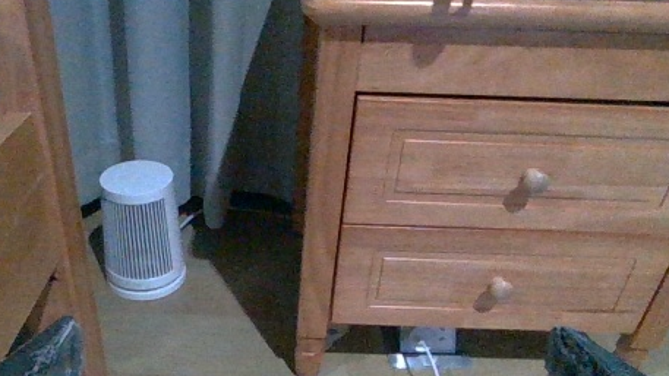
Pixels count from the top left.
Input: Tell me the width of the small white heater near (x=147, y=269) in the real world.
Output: 11.8cm.
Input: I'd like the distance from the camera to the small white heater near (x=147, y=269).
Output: 91.7cm.
